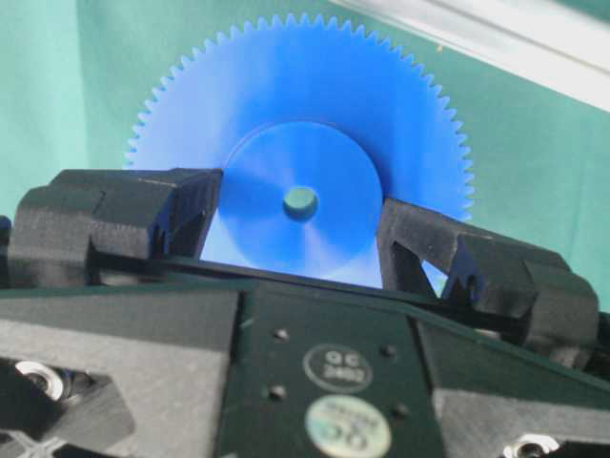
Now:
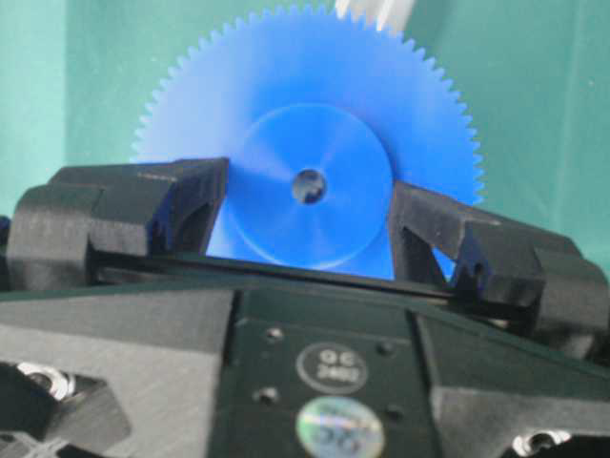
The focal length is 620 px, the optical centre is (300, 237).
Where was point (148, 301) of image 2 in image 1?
moved
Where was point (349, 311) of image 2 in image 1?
moved
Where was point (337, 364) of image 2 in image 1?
moved
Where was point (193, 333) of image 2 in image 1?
moved
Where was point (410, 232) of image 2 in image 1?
moved
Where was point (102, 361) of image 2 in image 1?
moved
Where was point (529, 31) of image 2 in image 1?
out of view
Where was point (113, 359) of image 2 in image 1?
moved
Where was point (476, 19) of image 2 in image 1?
out of view
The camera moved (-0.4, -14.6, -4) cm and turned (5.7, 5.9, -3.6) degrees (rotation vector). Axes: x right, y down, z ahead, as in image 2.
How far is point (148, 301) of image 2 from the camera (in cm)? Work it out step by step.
Match in image 1: it moved, so can't triangulate
Depth ≈ 9.6 cm
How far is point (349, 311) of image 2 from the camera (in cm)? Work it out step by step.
Match in image 1: it moved, so can't triangulate
Depth ≈ 9.6 cm
